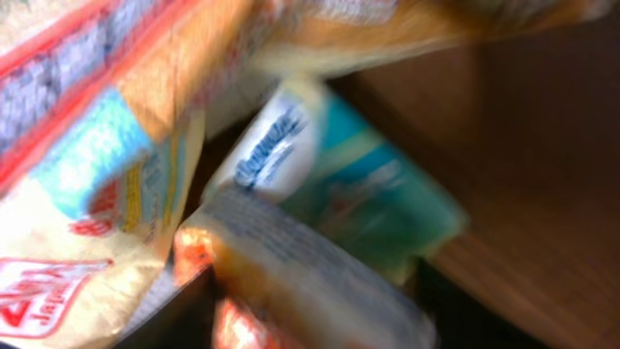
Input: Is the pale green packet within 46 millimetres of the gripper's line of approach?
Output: yes
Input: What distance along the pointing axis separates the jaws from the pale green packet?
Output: 18 millimetres
